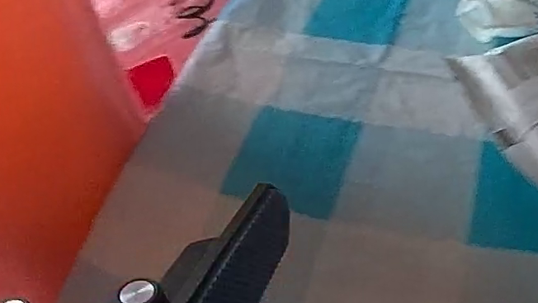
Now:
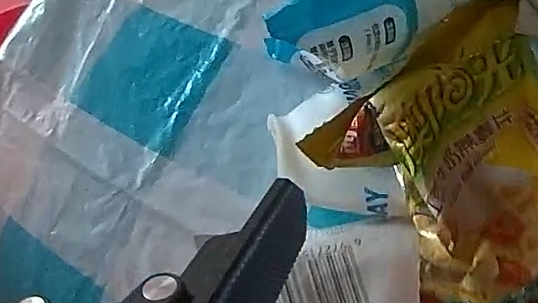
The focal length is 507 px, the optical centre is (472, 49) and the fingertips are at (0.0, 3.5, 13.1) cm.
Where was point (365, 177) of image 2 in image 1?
[535, 5]
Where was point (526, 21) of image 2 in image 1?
out of view
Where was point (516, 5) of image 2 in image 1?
out of view
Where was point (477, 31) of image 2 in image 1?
out of view
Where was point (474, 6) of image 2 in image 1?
out of view
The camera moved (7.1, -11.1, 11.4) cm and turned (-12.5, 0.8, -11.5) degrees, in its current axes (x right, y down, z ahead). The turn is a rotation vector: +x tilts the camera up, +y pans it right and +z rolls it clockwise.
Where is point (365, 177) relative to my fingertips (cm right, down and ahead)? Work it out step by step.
Same point in image 1: (535, 5)
Lens distortion: small
Corrected for the turn = (535, 5) rotated by (12.5, -0.8, 11.5) degrees = (549, -96)
Parallax in y = -96 - 177 = -273 px
Pixels from centre = -96 - 49 = -145 px
Depth = (focal length · move down - pixels from centre · move ahead) / parallax = (507 · (-11.1) - (-145) · 11.4) / (-273) = (-5627.7 - (-1653)) / (-273) = -3974.7 / (-273) = 14.6 cm
Right of the camera ≈ -3.2 cm
Down from the camera ≈ 3.9 cm
From the fingertips = (right, down, depth) - fingertips = (-3.2, 3.9, 14.6) - (0.0, 3.5, 13.1) = (-3.2, 0.4, 1.5) cm
Between the fingers? maybe
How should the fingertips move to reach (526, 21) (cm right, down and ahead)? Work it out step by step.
Same point in image 1: out of view, so can't triangulate
Estimated depth ≈ 14.0 cm
Right of the camera = (x - centre x) · depth / focal length = (526 - 472) · 14.0 / 507 = 1.5 cm
Down from the camera = (y - centre y) · depth / focal length = (21 - 49) · 14.0 / 507 = -0.8 cm
From the fingertips = (right, down, depth) - fingertips = (1.5, -0.8, 14.0) - (0.0, 3.5, 13.1) = (1.5, -4.3, 0.9) cm
Between the fingers? no
